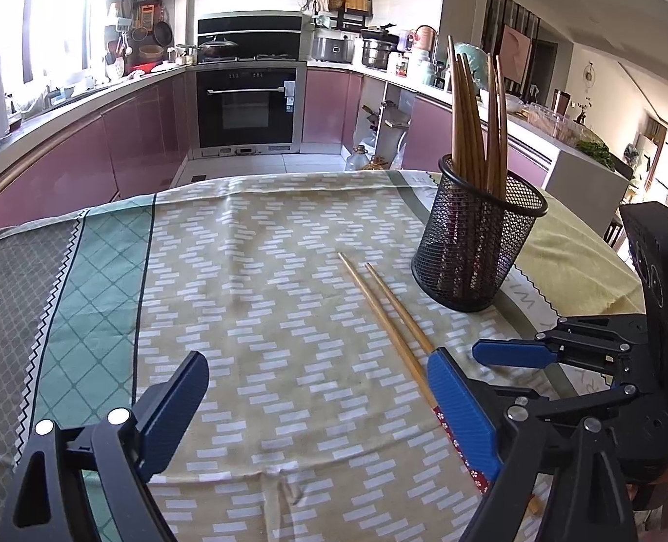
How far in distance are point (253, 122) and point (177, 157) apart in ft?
2.202

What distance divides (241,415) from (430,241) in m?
0.176

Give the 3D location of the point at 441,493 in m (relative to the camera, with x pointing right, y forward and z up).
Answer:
(0.059, 0.118, -0.116)

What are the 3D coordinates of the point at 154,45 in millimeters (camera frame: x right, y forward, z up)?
(-1449, 1612, 1888)

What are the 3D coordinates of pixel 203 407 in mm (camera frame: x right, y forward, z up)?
(-70, 140, -75)

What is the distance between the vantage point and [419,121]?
3.969 ft

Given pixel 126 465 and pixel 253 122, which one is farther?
pixel 253 122

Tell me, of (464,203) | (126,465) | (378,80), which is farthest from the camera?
(378,80)

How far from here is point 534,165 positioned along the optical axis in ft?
2.134

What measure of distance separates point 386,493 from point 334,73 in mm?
2425

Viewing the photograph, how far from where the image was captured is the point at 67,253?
0.661 ft

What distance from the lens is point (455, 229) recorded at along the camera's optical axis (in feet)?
0.633

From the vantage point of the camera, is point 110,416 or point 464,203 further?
point 464,203

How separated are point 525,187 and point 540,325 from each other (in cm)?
11.8

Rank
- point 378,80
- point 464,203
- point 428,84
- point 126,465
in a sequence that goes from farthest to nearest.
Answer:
point 378,80
point 428,84
point 464,203
point 126,465

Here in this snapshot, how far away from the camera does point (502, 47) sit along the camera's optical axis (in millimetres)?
2324

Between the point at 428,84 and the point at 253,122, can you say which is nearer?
the point at 428,84

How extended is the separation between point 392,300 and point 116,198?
107.8 cm

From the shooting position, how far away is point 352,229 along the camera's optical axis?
0.284m

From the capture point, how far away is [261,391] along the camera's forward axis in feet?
0.508

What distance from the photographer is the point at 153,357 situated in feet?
0.510

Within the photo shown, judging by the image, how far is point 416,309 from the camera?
8.51 inches

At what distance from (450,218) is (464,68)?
0.148m
